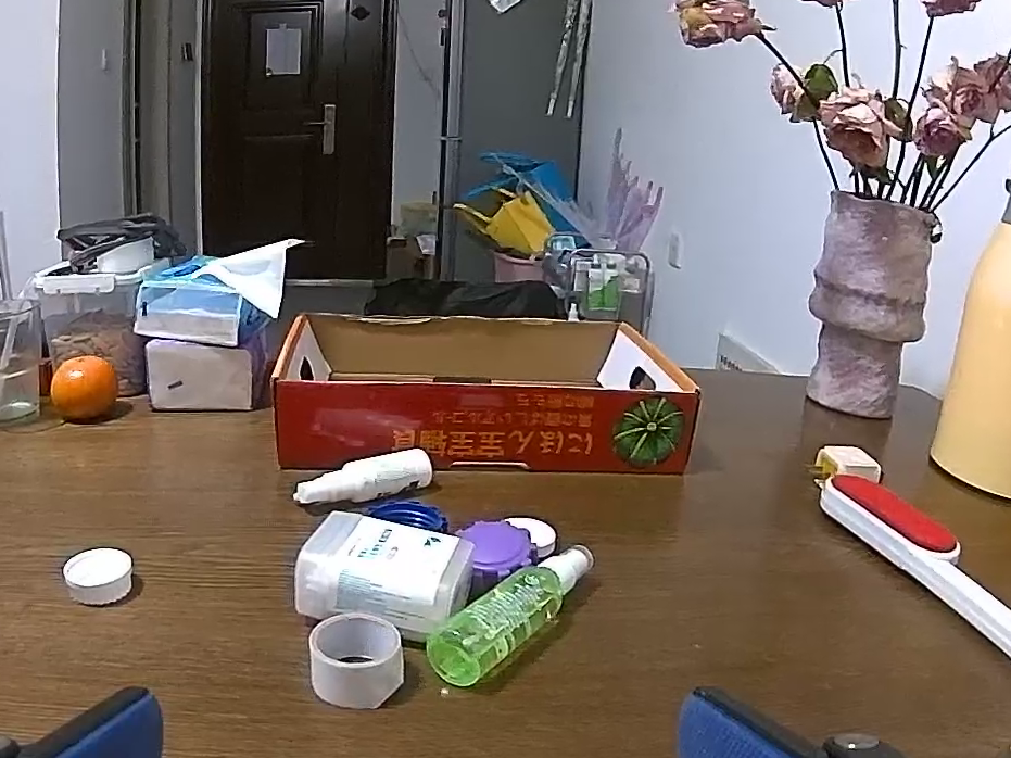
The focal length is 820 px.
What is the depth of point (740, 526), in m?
0.565
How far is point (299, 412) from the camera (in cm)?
60.3
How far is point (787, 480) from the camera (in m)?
0.645
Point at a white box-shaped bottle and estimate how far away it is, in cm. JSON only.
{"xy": [379, 577], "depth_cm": 41.4}
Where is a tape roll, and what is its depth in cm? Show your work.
Position in the image: (354, 662)
Endpoints: (308, 661), (405, 661)
Size in the image = 405 - 308 = 97 px
Actual size ≈ 4.6 cm
Depth = focal length × actual size / size in the image = 820 × 4.6 / 97 = 38.9 cm
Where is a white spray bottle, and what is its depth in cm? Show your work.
Position in the image: (369, 477)
Endpoints: (291, 499), (431, 464)
Size in the image = √((431 - 291)² + (499 - 464)²) = 144 px
Actual size ≈ 10.4 cm
Depth = focal length × actual size / size in the image = 820 × 10.4 / 144 = 59.2 cm
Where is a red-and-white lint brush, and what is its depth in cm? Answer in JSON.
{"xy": [925, 561], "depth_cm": 47.8}
